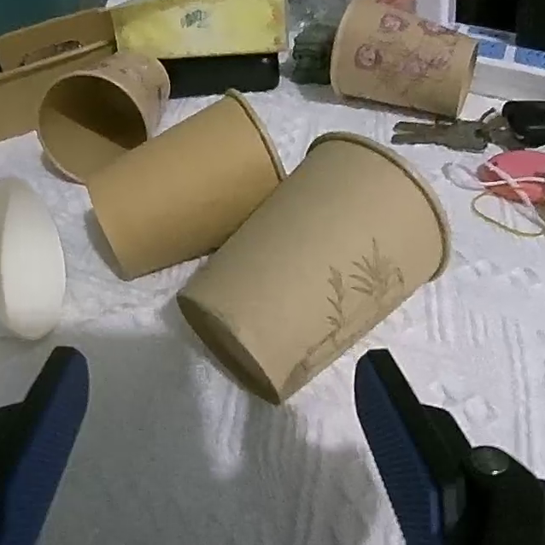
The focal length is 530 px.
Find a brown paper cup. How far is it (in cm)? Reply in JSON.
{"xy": [349, 233], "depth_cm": 16.6}
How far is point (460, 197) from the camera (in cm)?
25.4
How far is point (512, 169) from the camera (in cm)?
24.9
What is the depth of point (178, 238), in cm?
22.5
